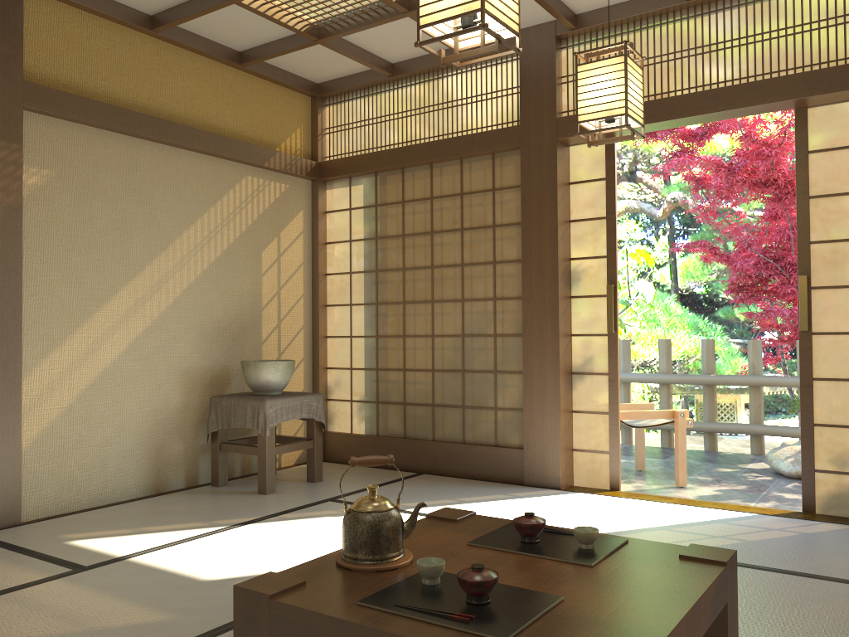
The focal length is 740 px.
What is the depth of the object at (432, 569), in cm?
188.3
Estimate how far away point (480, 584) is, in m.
1.708
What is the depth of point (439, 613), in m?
1.673
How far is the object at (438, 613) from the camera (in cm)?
166.8
